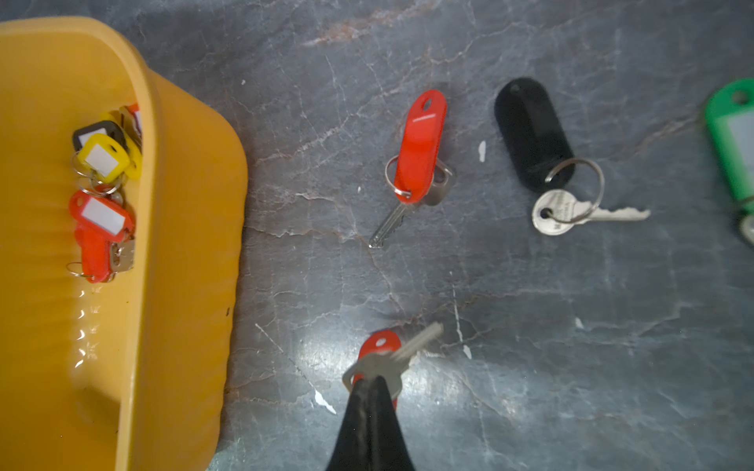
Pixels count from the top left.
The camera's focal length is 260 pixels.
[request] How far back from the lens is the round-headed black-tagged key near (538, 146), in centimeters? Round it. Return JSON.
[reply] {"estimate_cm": 11}
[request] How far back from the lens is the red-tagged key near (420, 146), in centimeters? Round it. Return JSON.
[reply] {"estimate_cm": 12}
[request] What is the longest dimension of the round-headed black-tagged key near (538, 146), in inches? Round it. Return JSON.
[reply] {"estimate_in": 2}
